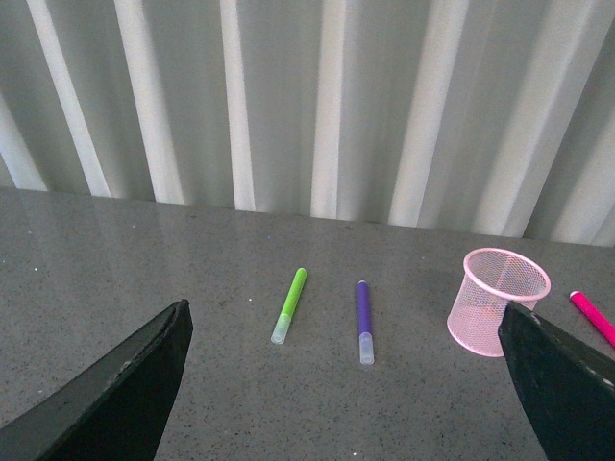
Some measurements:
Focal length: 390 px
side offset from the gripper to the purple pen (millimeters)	right by 61
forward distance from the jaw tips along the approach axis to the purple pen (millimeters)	243
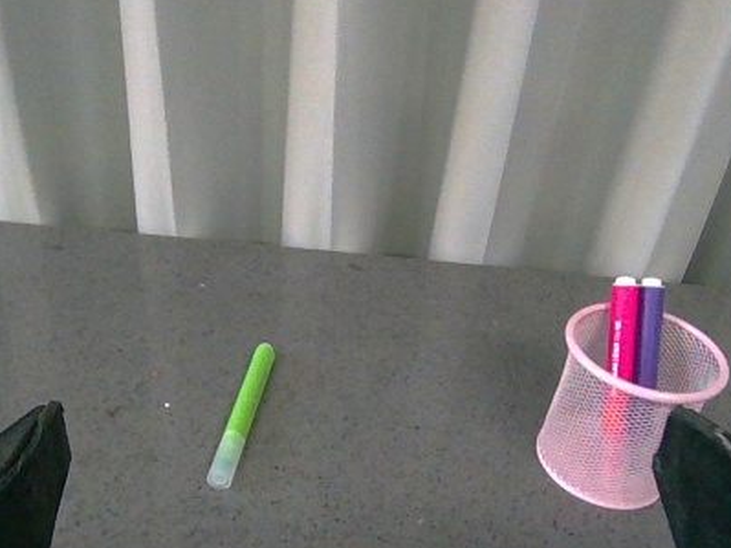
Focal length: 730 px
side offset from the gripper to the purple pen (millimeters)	right by 217
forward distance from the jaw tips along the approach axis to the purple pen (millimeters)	312
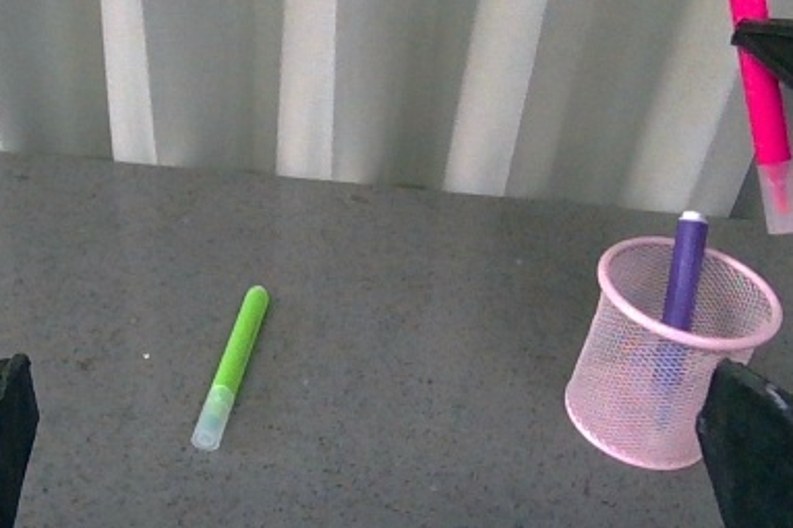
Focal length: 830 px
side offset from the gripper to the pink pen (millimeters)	right by 187
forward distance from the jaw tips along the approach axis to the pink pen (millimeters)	265
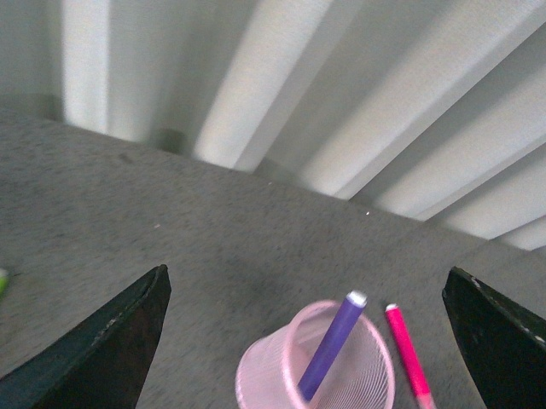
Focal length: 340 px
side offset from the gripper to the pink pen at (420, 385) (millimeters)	right by 150
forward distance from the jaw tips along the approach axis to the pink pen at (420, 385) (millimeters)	140
